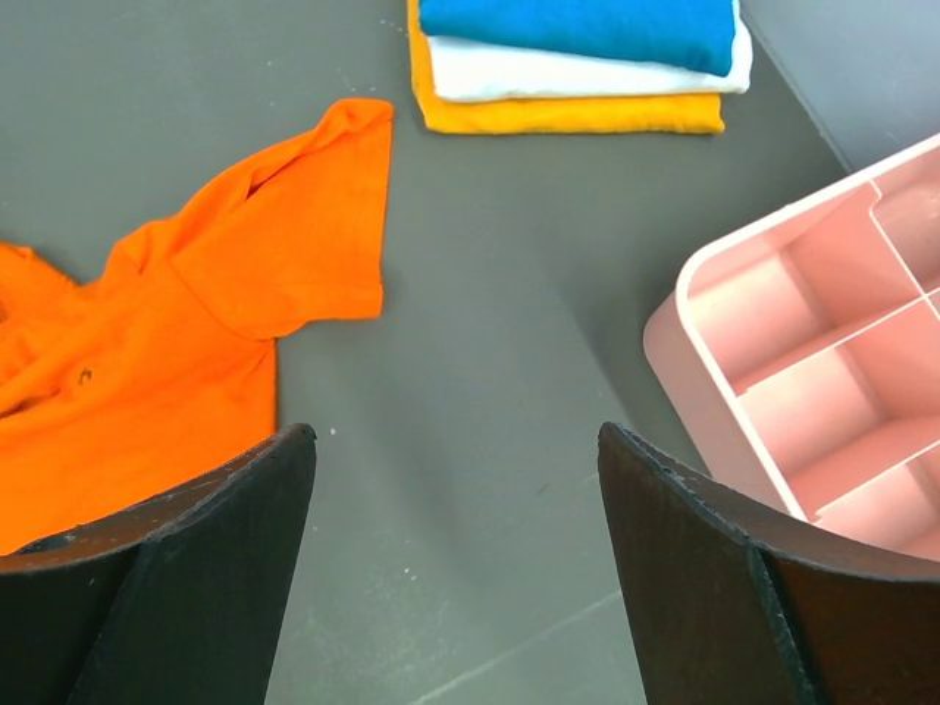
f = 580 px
The orange fabric at (138, 373) is out of line with the gripper, and to fix that it must be moved in the image to the right.
If the robot picked up the pink compartment tray at (745, 344), it would carry it to the orange fabric at (138, 373) by moving it to the left in the frame.
